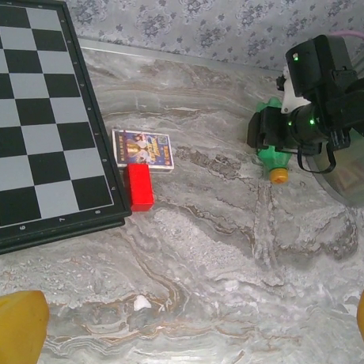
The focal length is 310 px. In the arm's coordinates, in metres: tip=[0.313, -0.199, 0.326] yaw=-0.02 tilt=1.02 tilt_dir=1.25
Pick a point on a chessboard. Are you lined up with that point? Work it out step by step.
Chessboard: at (11, 119)
Spot straight below the gripper: (80, 345)
Offset right in the picture ≈ -0.126 m
Offset up in the picture ≈ 0.236 m
Picture right, in the arm's axes = (cos(yaw), sin(yaw)) = (cos(-0.02), sin(-0.02)) = (1.000, -0.020)
Picture up, in the arm's axes = (-sin(yaw), cos(yaw)) = (0.020, 1.000)
Move = offset right * picture right + offset up * picture up = -0.126 * (1.000, -0.020) + 0.236 * (0.020, 1.000) = (-0.121, 0.239) m
Goal = tip + move = (0.313, -0.199) + (-0.121, 0.239) = (0.192, 0.040) m
Distance to move = sqrt((-0.121)^2 + 0.239^2) = 0.268 m
Lined up (within 0.02 m)? 0.268 >= 0.02, so no
